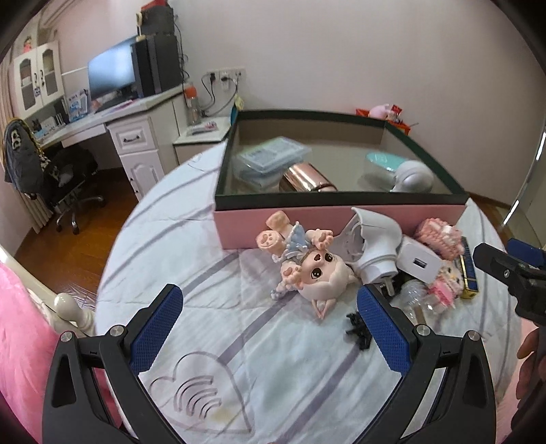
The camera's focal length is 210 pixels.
depth reading for the white charger block at pixel [418, 263] - 5 inches
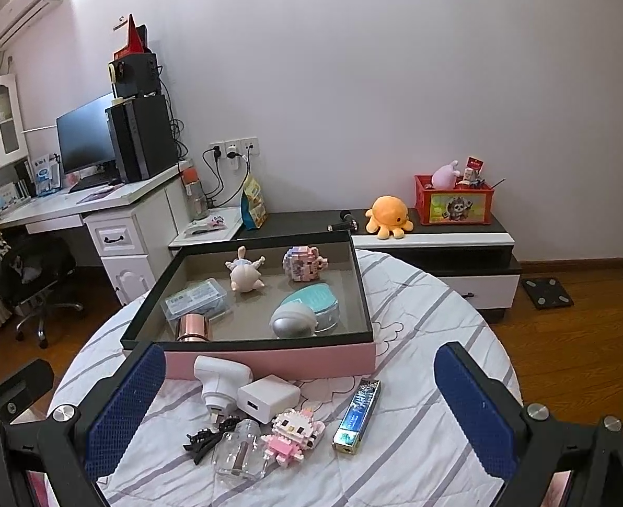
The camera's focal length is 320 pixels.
depth reading for the white plug adapter at pixel [217, 378] - 11 inches
